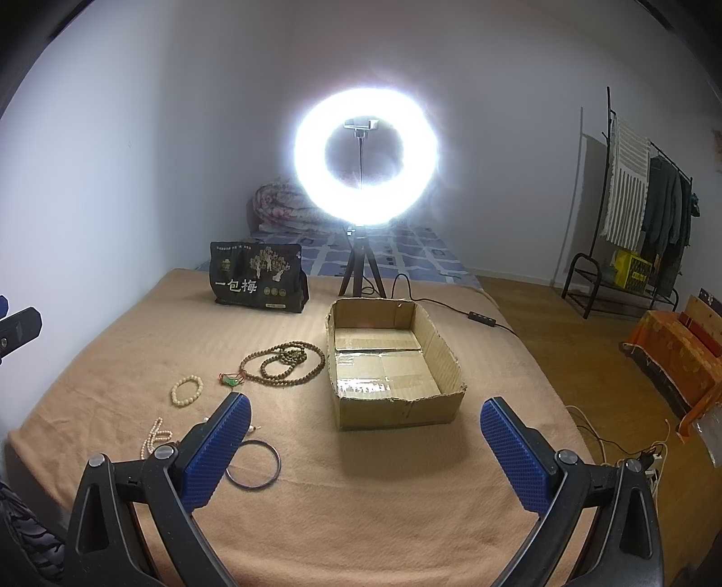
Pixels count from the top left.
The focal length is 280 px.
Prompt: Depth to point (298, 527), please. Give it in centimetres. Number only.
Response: 21.5

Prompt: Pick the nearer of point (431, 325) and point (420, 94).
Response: point (431, 325)

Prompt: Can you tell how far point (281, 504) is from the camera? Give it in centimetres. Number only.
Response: 23.6

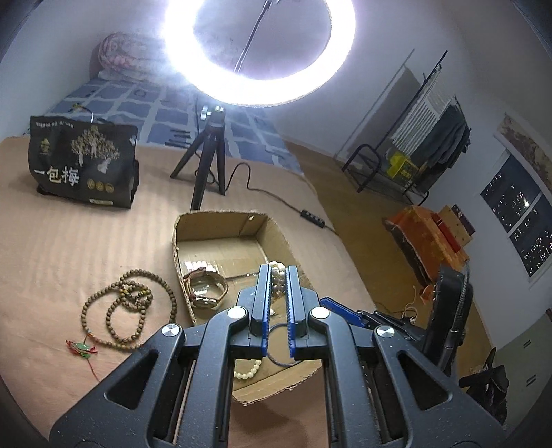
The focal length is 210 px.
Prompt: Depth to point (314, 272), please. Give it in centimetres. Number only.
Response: 41.8

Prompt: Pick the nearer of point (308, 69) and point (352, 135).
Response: point (308, 69)

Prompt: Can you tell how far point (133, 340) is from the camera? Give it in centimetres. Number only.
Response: 18.3

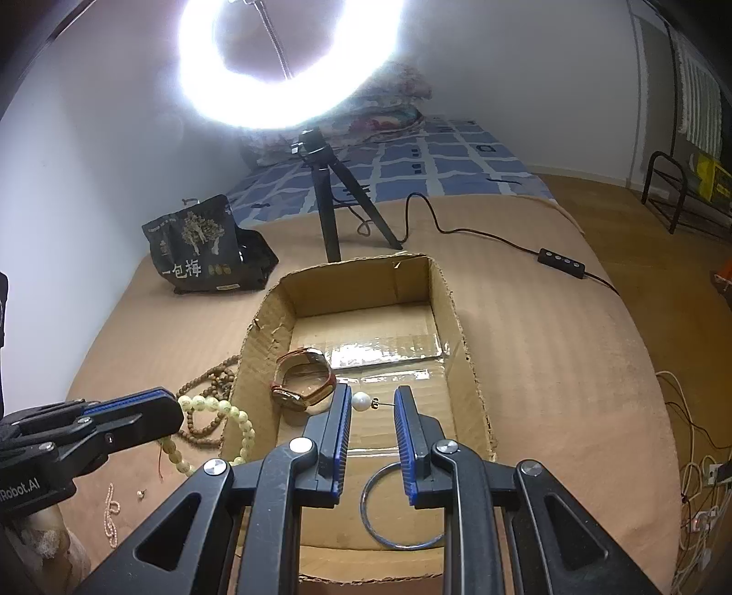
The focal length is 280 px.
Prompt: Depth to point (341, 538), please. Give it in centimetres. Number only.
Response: 15.9

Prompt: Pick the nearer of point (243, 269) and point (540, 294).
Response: point (540, 294)

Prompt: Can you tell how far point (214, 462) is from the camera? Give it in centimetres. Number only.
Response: 6.6

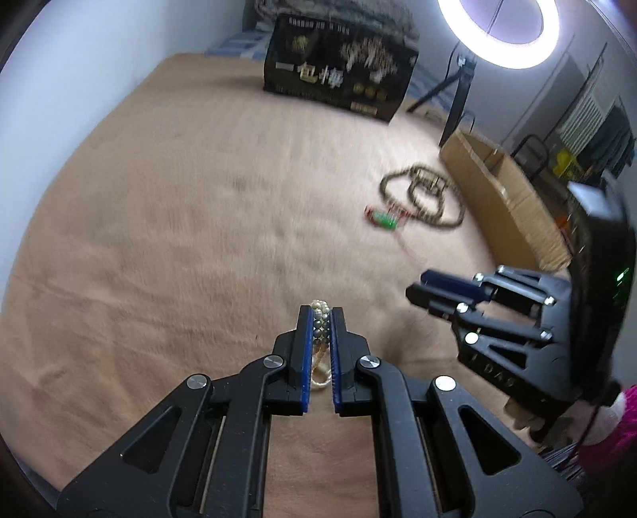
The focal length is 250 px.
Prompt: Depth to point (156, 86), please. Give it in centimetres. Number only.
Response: 29.1

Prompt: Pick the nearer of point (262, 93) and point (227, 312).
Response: point (227, 312)

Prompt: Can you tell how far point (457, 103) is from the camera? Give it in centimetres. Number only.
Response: 35.0

